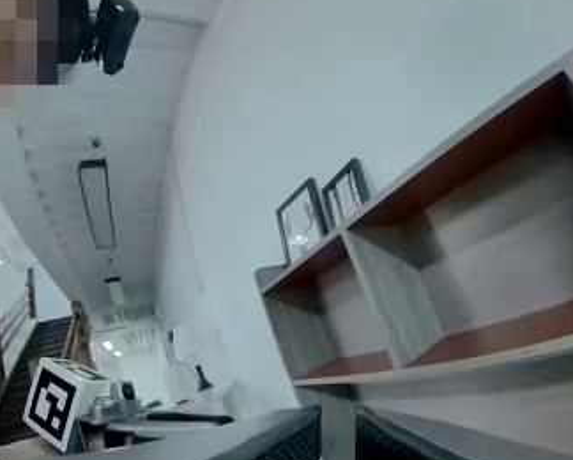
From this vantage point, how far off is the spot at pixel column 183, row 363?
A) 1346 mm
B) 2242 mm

A

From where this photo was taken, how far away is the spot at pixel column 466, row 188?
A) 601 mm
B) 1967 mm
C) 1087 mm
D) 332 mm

D

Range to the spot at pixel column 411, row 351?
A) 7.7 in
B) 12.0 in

B

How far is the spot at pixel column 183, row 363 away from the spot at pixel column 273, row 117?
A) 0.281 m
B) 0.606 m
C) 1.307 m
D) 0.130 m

C

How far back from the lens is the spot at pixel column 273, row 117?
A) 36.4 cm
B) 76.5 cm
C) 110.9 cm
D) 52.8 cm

B

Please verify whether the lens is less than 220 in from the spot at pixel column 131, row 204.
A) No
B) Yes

B

